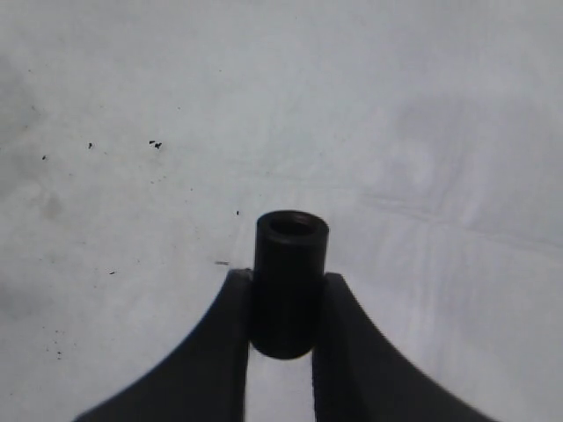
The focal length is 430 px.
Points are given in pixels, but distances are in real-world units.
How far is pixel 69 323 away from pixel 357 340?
0.23 meters

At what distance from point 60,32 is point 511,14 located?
0.31 metres

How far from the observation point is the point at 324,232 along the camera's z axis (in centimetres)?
10.8

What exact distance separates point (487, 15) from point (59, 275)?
1.094 feet

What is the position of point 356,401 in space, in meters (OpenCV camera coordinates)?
(0.011, 0.032, 0.067)

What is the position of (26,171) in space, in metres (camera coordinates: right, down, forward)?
(-0.164, -0.014, 0.275)

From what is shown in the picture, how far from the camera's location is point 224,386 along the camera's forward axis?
0.07 meters

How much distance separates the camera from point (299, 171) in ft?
0.92

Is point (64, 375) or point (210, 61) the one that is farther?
point (210, 61)

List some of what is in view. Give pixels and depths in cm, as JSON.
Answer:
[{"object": "black sleeve", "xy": [291, 256], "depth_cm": 10.2}]

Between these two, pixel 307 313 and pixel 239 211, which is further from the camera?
pixel 239 211

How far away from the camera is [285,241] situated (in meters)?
0.10

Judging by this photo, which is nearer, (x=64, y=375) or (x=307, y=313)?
(x=307, y=313)

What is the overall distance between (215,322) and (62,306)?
0.21m

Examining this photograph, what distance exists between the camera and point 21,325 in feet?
0.84

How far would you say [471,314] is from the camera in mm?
265

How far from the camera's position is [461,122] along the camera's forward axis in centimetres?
29.0

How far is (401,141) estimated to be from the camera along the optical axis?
0.940 feet
